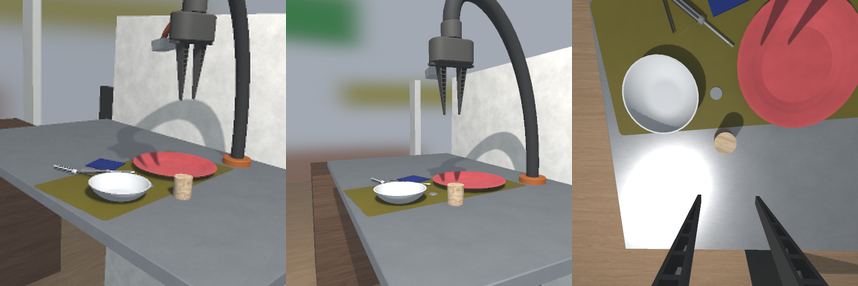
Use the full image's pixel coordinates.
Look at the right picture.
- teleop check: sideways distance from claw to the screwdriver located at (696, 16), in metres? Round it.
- Left: 0.05 m.
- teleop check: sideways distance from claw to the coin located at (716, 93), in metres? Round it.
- Left: 0.01 m.
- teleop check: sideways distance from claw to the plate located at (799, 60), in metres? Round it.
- Right: 0.15 m.
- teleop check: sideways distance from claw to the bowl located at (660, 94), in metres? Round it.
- Left: 0.13 m.
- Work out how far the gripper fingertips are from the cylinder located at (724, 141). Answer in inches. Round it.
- 7 in.
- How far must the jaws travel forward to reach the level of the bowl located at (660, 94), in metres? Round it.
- 0.23 m.
